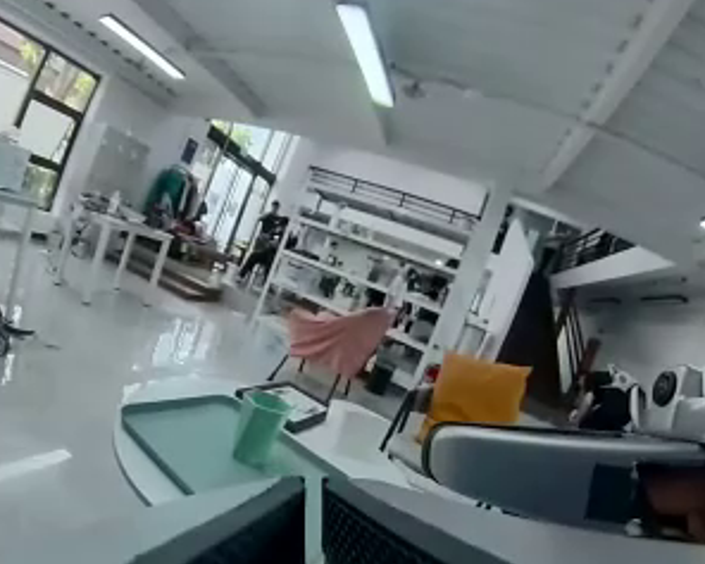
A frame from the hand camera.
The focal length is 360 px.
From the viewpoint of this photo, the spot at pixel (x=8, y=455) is 0.81 m away.
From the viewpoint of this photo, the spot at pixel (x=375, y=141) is 4.39 m away.
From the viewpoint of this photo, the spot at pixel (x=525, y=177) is 3.93 m away.
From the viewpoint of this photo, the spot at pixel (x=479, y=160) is 4.08 m away.
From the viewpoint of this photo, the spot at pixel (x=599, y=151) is 2.90 m away.
